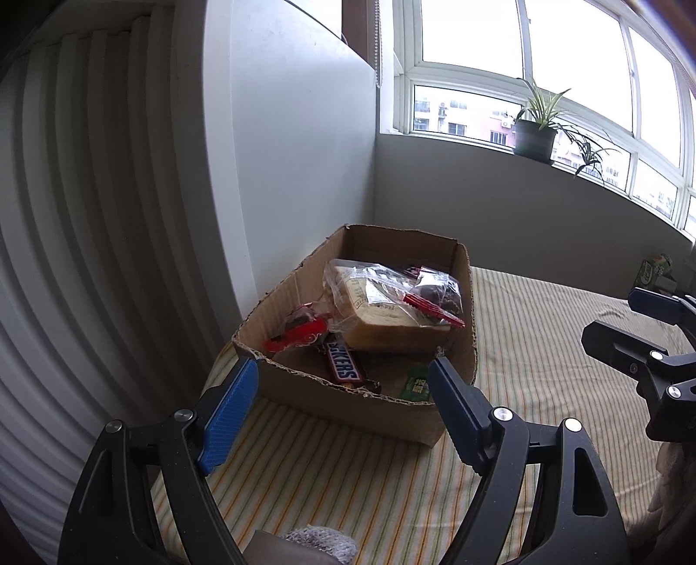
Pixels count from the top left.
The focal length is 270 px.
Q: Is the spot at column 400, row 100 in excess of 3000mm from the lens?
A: no
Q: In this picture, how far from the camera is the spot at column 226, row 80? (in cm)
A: 15.0cm
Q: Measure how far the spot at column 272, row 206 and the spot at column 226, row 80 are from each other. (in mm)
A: 153mm
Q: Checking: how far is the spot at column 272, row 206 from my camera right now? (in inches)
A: 11.2in
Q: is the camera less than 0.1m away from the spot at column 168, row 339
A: no
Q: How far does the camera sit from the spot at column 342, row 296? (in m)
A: 0.219m
